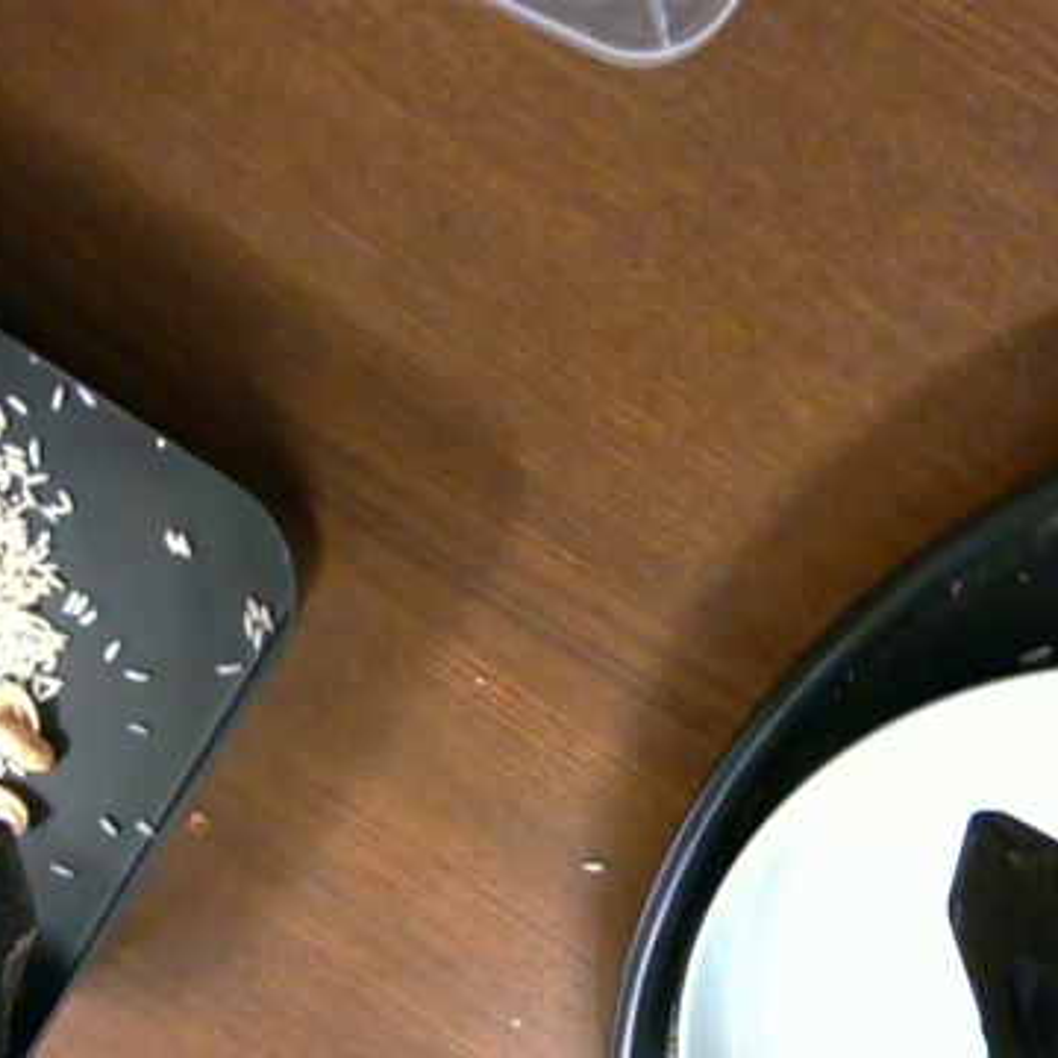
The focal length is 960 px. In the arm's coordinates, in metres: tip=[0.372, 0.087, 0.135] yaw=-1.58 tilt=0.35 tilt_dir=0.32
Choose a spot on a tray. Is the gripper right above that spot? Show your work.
Tray: at (1030, 586)
Where the gripper would land: (564, 598)
Offset right in the picture ≈ 0.106 m
Offset up in the picture ≈ 0.008 m
Picture right, in the arm's axes = (cos(yaw), sin(yaw)) = (cos(-1.58), sin(-1.58)) = (-0.009, -1.000)
Picture up, in the arm's axes = (-sin(yaw), cos(yaw)) = (1.000, -0.009)
Move = offset right · picture right + offset up · picture up = 0.106 · (-0.009, -1.000) + 0.008 · (1.000, -0.009) = (0.007, -0.106) m
Goal = tip + move = (0.372, 0.087) + (0.007, -0.106) = (0.379, -0.019) m
Distance to move = √(0.007² + (-0.106)²) = 0.106 m
Lined up (within 0.02 m)? 0.106 ≥ 0.02, so no
